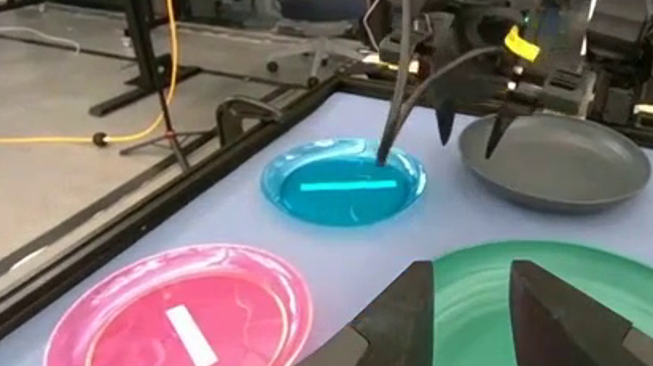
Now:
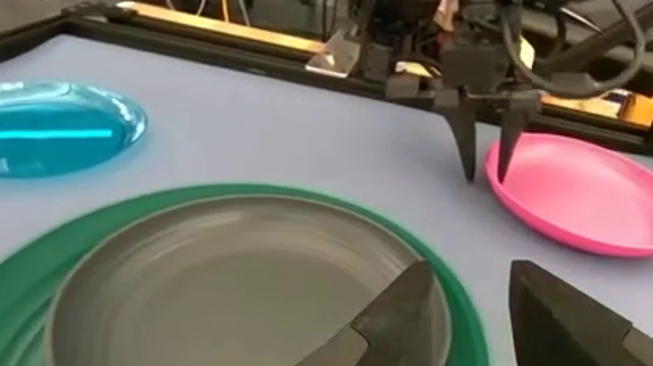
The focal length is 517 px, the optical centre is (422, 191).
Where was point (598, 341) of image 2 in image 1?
on the gripper
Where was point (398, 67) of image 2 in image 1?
[636, 109]
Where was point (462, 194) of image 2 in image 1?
out of view
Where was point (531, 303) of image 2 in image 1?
on the gripper
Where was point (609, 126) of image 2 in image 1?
out of view
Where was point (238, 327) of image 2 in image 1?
out of view
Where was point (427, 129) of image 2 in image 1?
out of view
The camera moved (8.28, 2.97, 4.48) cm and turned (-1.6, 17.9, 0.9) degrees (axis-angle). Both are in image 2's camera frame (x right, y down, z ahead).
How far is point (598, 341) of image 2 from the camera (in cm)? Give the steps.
In image 1: it moves with the camera, so can't triangulate
Depth by eye ≈ 6.9 cm
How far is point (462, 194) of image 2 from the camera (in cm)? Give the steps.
In image 1: out of view, so can't triangulate
Depth by eye ≈ 46.7 cm
